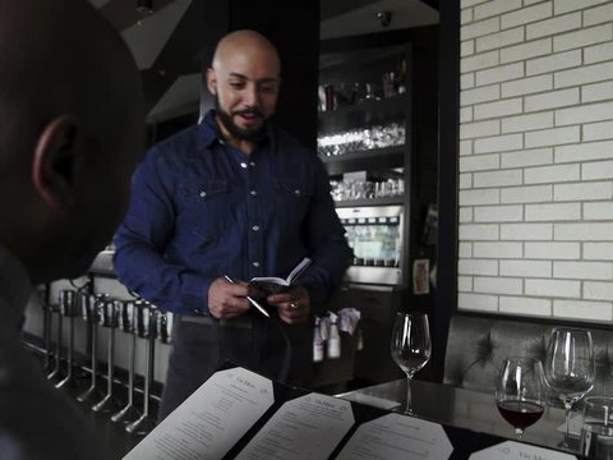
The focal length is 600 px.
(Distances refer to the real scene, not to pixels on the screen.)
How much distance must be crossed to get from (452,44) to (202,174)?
1.46 meters

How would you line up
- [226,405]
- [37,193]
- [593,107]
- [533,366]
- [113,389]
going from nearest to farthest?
[37,193] < [226,405] < [533,366] < [593,107] < [113,389]

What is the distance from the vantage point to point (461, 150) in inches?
106

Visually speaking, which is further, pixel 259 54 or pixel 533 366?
pixel 259 54

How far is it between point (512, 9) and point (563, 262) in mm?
1090

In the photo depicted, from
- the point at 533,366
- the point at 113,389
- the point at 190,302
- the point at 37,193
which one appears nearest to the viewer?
the point at 37,193

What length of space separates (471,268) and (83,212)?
2385 millimetres

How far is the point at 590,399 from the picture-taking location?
1215 mm

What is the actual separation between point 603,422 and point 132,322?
3750 millimetres

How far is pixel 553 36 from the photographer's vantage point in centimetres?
240

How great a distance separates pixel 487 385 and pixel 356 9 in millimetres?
3516

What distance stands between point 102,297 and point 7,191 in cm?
480

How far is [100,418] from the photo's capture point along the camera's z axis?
4.34 m

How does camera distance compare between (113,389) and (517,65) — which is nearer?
(517,65)

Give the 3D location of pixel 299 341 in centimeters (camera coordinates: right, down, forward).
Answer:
(-2, 36, 193)

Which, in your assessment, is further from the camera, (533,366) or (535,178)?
(535,178)

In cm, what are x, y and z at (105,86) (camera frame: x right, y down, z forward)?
(-14, -10, 42)

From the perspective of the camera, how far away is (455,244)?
268 centimetres

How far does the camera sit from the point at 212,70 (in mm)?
1910

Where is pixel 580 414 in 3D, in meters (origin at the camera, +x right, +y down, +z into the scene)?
(0.71, 0.48, 1.54)

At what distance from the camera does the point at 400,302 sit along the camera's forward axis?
5001mm

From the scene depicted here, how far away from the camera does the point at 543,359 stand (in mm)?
2135

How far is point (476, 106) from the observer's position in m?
2.64
